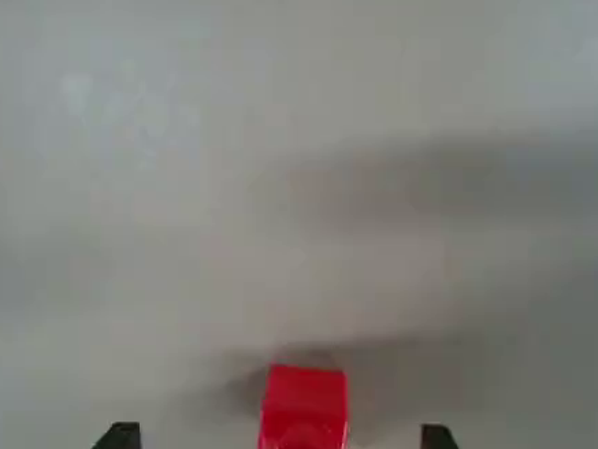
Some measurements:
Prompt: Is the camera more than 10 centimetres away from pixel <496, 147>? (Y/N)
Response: Y

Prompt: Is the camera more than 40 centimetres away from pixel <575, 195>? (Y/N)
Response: N

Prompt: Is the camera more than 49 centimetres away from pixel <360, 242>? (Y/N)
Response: N

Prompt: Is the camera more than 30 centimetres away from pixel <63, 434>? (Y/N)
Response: N

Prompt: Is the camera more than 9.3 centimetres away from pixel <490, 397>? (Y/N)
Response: Y

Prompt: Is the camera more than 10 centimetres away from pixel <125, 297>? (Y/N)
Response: Y

